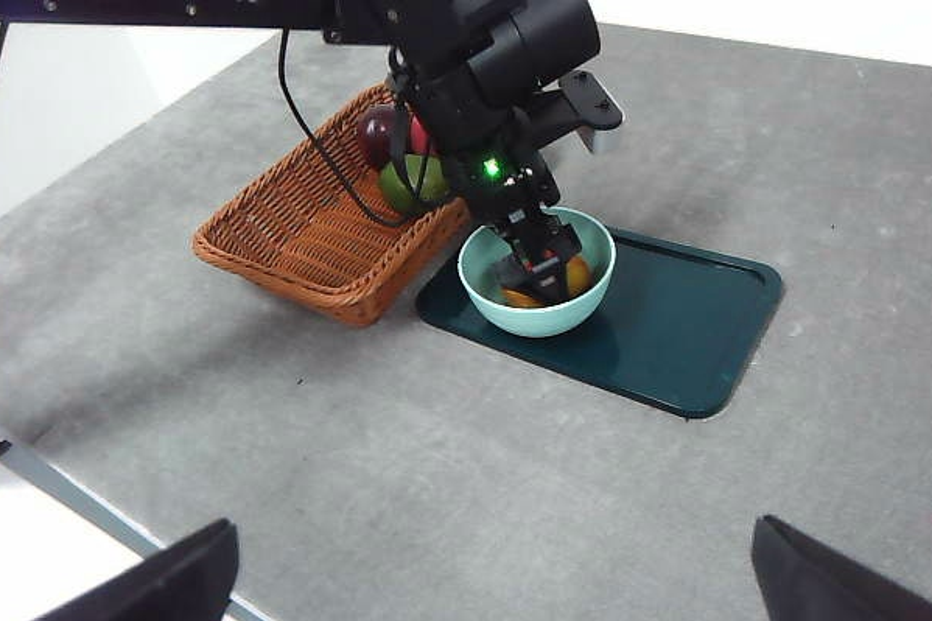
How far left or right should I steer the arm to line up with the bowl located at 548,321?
That's 3.9 centimetres right.
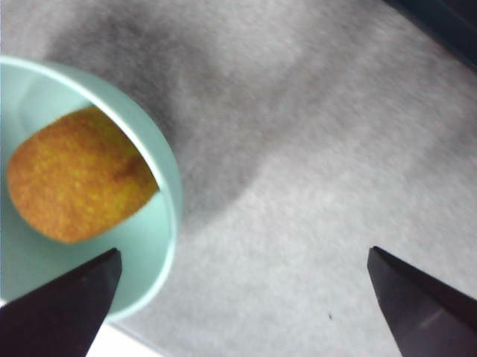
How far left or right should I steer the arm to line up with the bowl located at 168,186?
That's 3.0 centimetres left.
